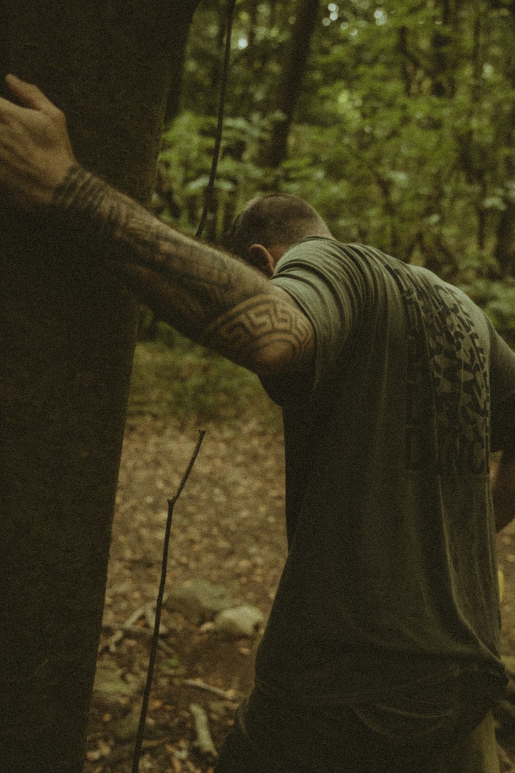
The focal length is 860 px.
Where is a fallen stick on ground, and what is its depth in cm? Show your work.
Position in the image: (208, 688)
Edges: (181, 680), (235, 696)
Size in the image = √((235 - 181)² + (696 - 680)²) = 56 px
True size ≈ 18.5 cm
Distance from the camera = focal length × true size / size in the image = 860 × 18.5 / 56 = 284.1 cm
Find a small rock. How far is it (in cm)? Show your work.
Position in the image: (199, 601)
Edges: (165, 603), (233, 599)
Size in the image = √((233 - 165)² + (603 - 599)²) = 68 px
True size ≈ 27.0 cm
Distance from the camera = focal length × true size / size in the image = 860 × 27.0 / 68 = 341.5 cm
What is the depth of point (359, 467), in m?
1.623
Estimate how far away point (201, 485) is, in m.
4.899
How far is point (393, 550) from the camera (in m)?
1.626
